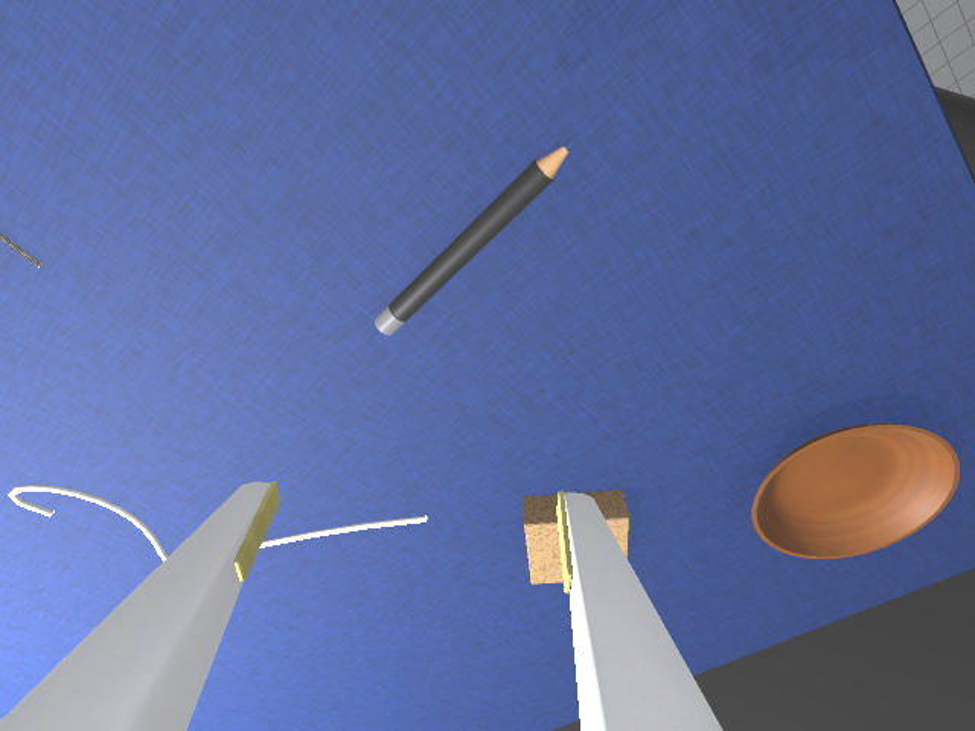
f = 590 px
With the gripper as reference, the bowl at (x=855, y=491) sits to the right.
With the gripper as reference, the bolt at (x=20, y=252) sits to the left.
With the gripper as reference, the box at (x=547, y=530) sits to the right.
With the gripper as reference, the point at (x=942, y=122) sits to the right.
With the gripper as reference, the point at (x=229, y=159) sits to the left.
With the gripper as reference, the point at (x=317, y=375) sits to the left.
